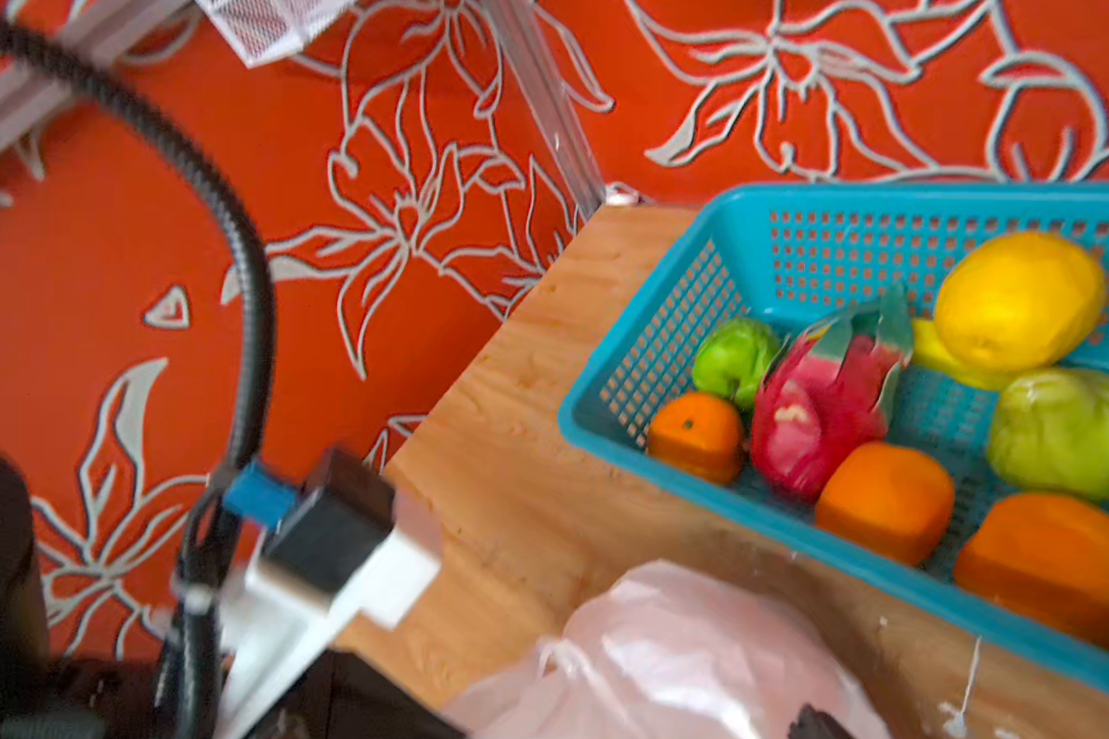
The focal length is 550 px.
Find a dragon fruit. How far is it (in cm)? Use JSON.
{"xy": [822, 409], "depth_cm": 34.0}
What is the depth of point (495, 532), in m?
0.52
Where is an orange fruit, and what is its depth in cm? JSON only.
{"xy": [1053, 559], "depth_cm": 26.9}
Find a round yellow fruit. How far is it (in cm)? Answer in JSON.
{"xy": [1020, 302], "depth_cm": 30.8}
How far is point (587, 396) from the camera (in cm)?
42.0
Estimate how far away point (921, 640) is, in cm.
32.2
